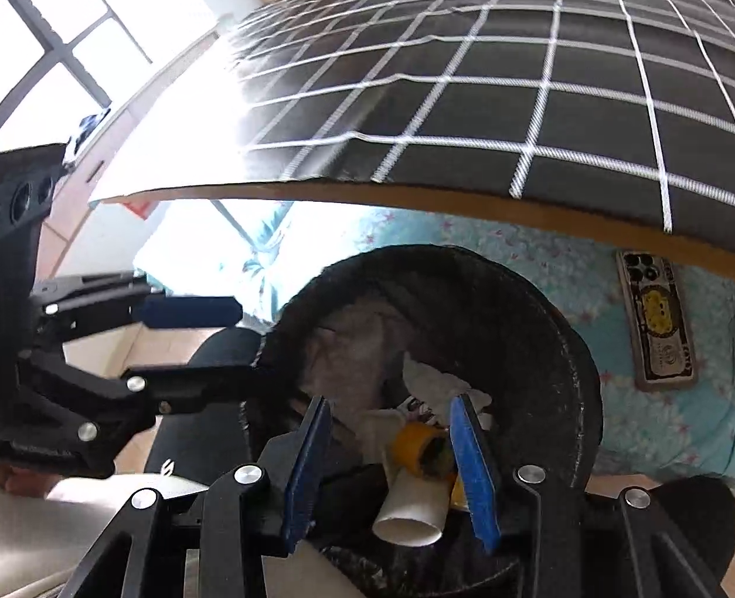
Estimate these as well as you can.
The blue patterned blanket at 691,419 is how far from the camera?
23.3 centimeters
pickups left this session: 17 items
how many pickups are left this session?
17 items
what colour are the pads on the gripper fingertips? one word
blue
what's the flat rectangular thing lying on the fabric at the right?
a phone in a decorated case
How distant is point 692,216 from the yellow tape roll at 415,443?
27.0 centimeters
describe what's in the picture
Gripper jaws reach over a dark round bin with some rubbish in it, with a checked surface above and floral fabric behind.
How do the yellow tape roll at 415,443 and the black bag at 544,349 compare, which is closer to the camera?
the black bag
